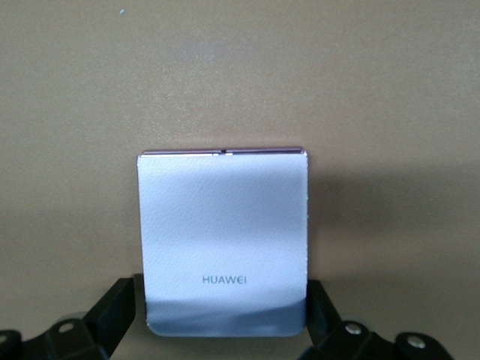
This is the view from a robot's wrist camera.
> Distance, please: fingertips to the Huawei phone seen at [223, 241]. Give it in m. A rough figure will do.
Approx. 0.05 m
